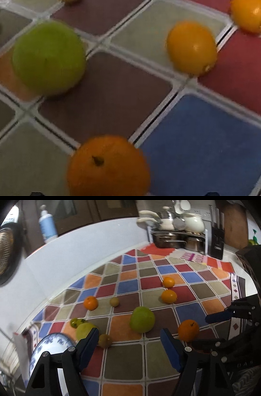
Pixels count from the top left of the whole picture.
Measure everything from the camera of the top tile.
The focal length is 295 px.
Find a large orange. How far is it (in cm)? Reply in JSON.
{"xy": [108, 182], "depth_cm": 12.8}
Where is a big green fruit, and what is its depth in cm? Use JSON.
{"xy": [49, 58], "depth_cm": 17.2}
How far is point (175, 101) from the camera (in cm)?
18.5
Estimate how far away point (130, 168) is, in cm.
13.2
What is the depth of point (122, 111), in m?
0.19
